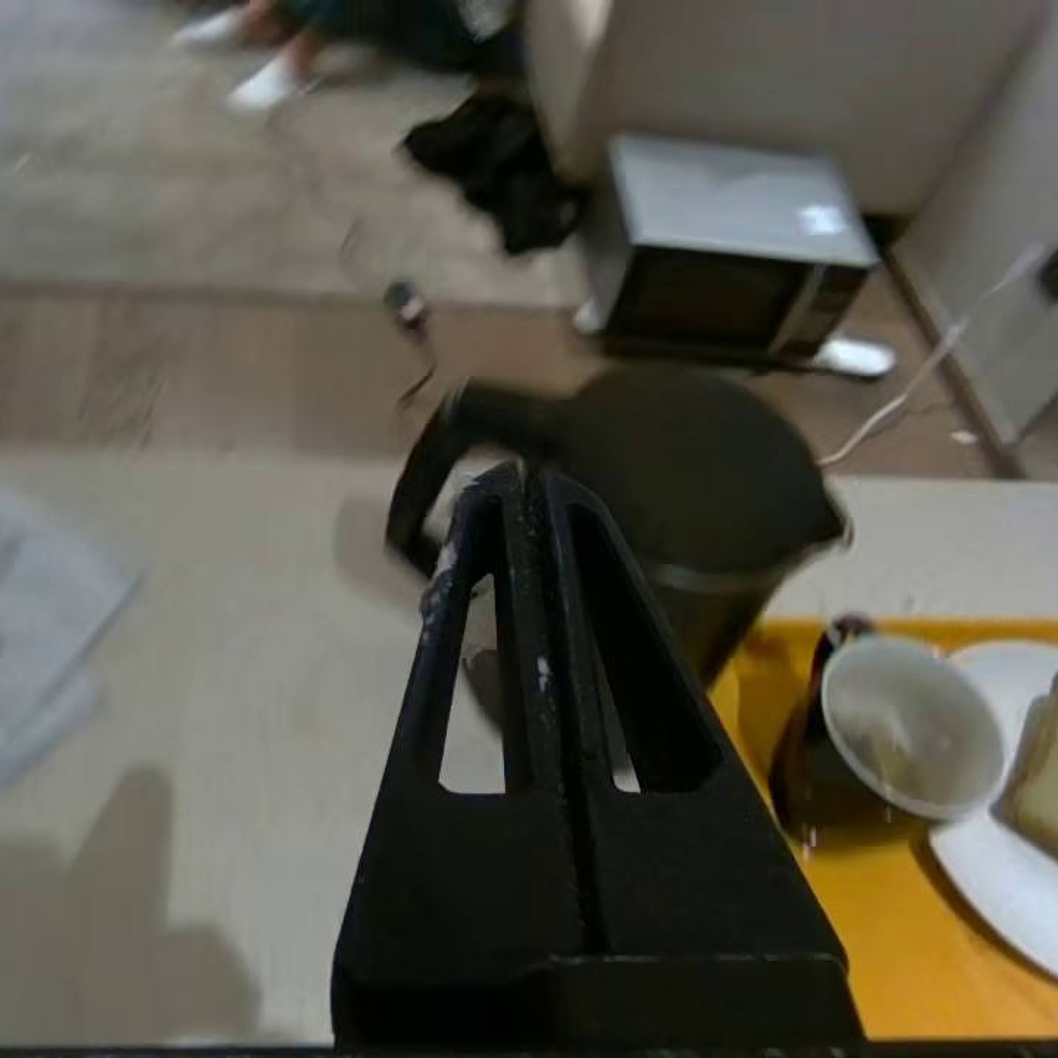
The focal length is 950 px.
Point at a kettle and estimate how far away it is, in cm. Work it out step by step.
Location: (688, 487)
Edges: (430, 420), (801, 564)
Apparent size = √((801 − 430)² + (564 − 420)²) = 398 px
True size ≈ 16.6 cm
Depth = focal length × true size ÷ apparent size = 950 × 16.6 ÷ 398 = 39.6 cm
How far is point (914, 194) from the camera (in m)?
2.035
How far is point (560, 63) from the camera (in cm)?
201.5
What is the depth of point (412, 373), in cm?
185.1
